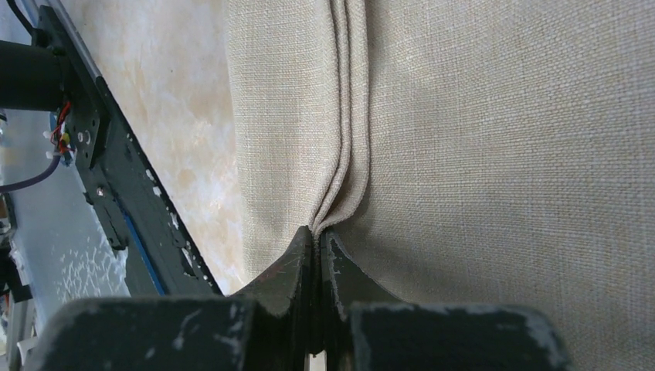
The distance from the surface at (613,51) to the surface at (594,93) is 0.01 m.
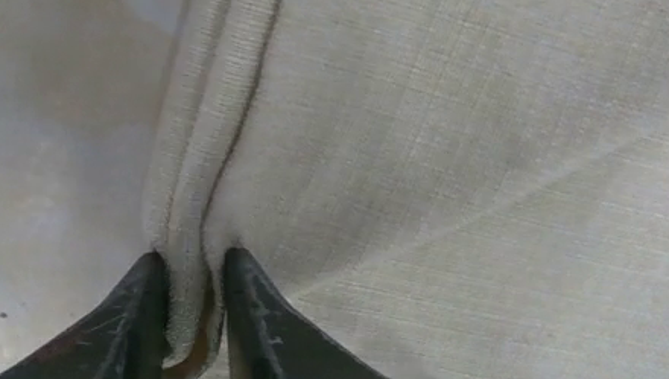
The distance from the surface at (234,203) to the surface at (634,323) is 0.11 m.
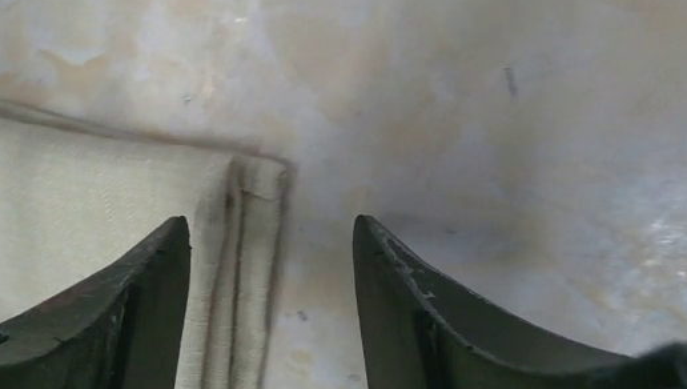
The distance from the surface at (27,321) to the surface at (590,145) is 0.12 m.
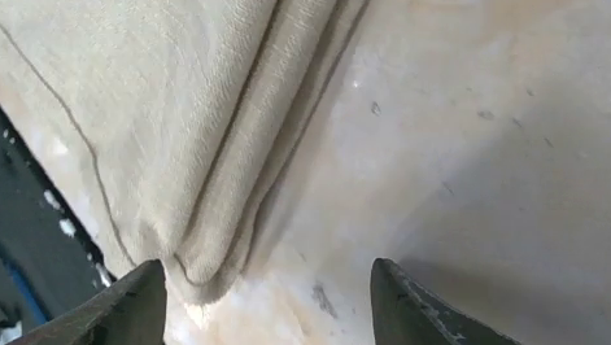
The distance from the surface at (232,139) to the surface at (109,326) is 0.08 m.
